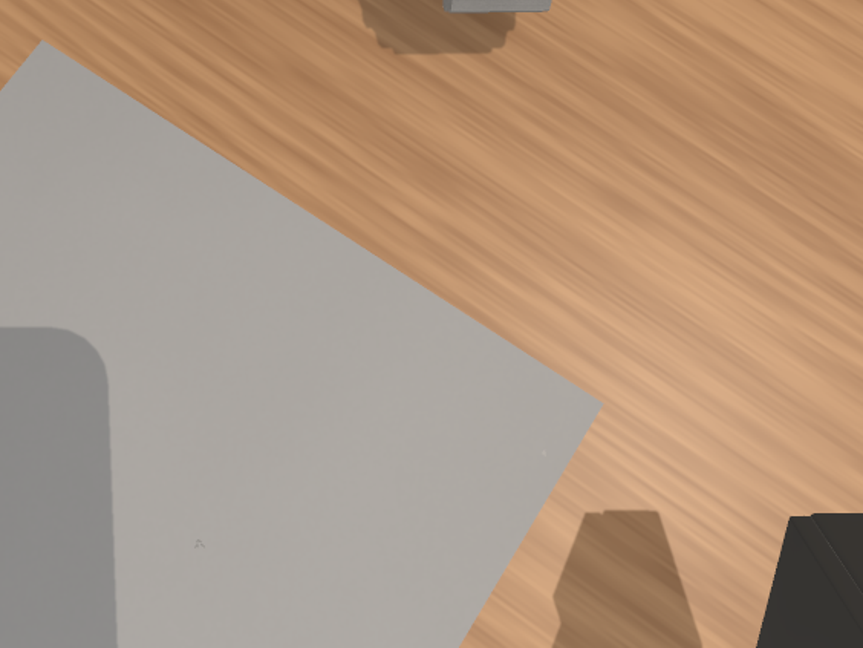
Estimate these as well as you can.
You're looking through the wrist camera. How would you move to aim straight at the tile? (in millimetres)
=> 20 millimeters left; 6 millimeters up
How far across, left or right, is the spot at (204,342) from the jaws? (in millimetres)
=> 11 millimeters left
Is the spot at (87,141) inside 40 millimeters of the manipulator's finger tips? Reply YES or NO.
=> NO
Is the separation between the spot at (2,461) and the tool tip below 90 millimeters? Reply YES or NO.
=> YES
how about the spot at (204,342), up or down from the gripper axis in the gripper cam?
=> up
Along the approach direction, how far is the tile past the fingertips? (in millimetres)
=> 25 millimeters
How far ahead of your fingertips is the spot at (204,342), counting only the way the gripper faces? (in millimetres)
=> 31 millimeters
